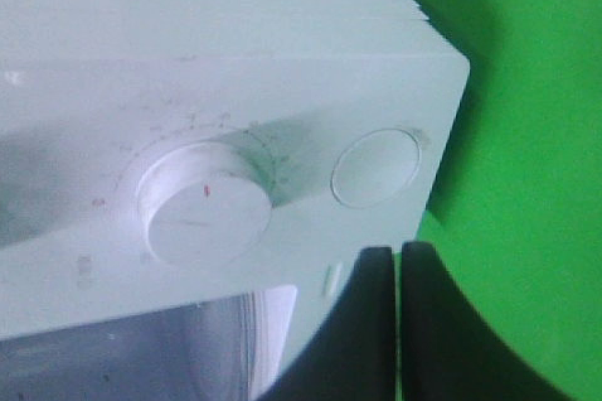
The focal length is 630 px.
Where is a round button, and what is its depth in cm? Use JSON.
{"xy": [379, 163], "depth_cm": 22.4}
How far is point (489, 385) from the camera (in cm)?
7.3
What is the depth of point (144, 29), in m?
0.178
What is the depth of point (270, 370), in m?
0.275
